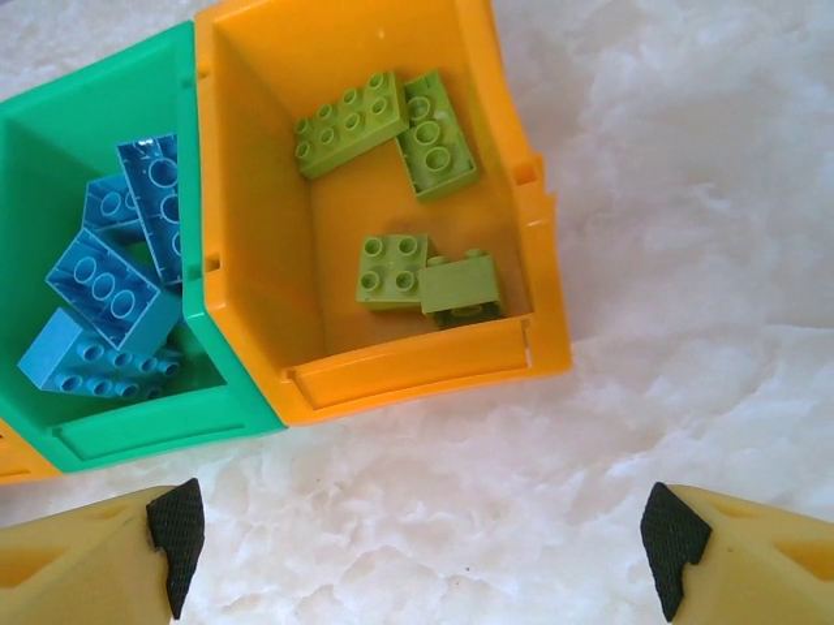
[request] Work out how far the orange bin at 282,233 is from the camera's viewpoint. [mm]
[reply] About 233 mm.
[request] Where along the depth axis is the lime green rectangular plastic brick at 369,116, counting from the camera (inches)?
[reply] About 9.8 in.
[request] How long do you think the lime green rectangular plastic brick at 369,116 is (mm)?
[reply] About 63 mm.
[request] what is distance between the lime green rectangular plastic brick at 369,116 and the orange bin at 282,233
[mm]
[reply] About 73 mm.
